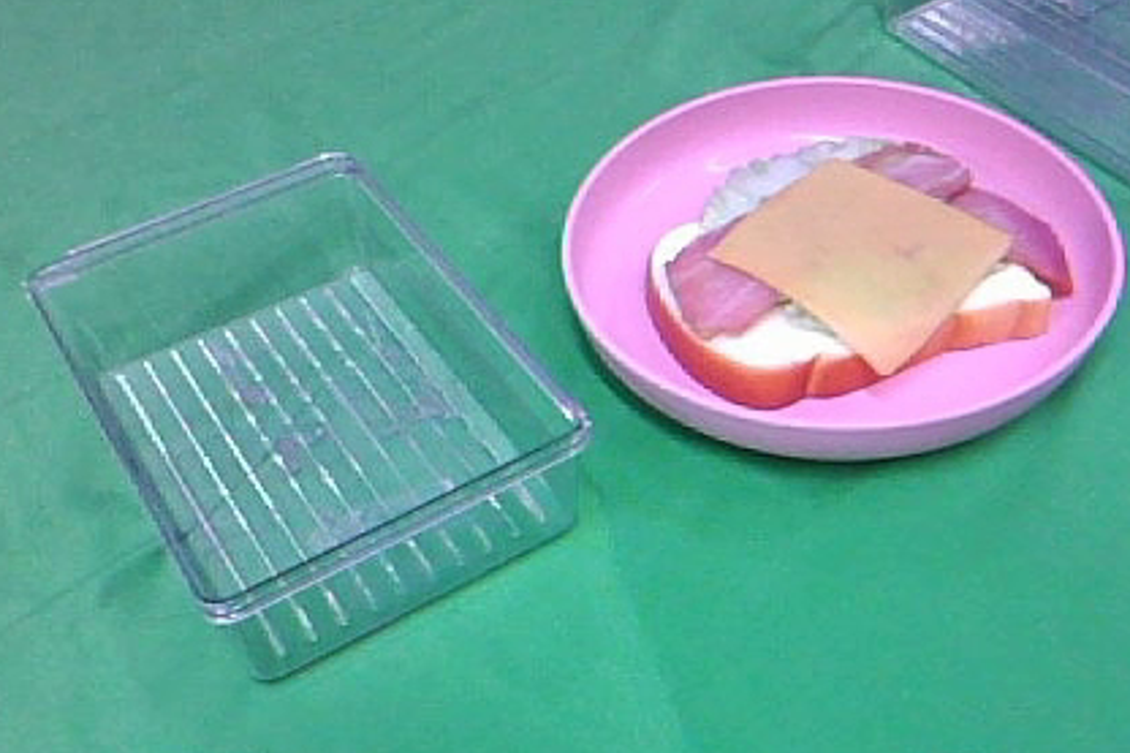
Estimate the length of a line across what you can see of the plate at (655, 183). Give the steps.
Real size ≈ 21.0 cm
Opposite edges: (563, 267), (1123, 267)
Apparent size = 1123 − 563 = 560 px
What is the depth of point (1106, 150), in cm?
57.8
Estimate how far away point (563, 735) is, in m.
0.413
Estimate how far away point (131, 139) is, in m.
0.635
